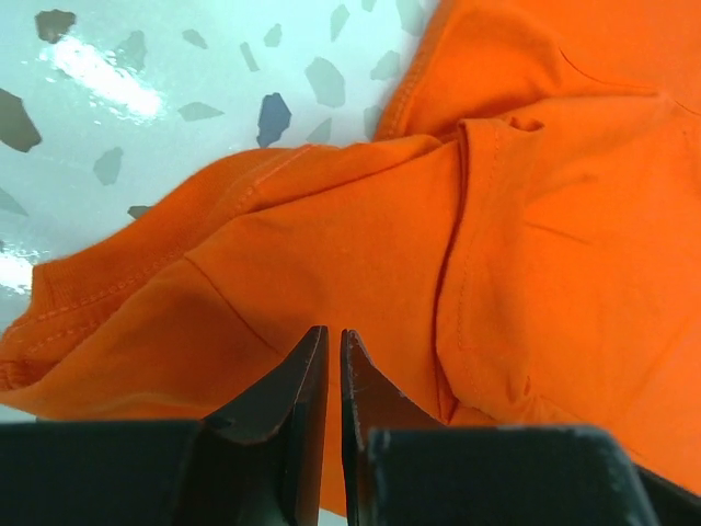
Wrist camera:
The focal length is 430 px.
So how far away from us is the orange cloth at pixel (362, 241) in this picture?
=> Approx. 160 mm
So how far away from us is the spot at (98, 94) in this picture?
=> Approx. 142 mm
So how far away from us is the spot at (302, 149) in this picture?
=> Approx. 147 mm
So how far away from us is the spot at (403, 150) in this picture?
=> Approx. 156 mm
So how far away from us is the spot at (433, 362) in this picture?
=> Approx. 202 mm
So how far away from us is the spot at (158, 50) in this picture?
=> Approx. 147 mm
